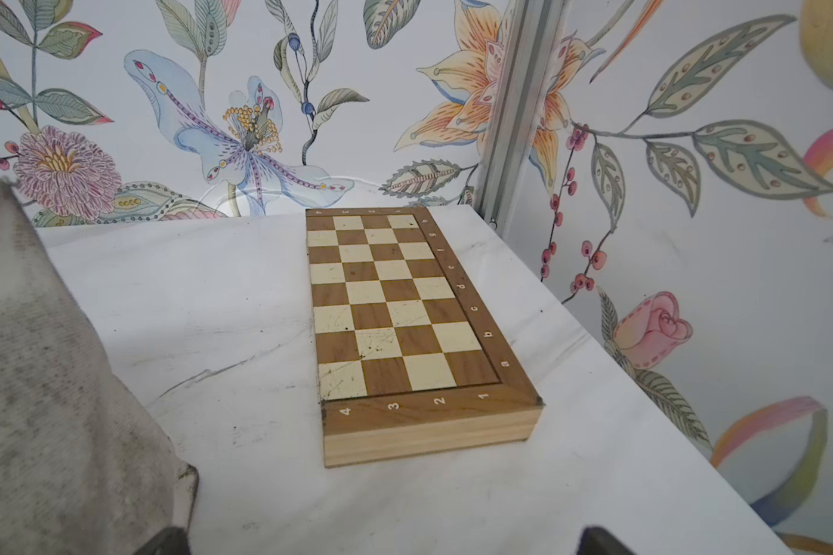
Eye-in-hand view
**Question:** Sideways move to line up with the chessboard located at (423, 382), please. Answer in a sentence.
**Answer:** To line the gripper up with the chessboard, it needs to move 2.2cm right.

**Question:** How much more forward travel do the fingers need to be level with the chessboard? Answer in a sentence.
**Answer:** The approach-axis offset between the TCP and the chessboard is 12.8cm.

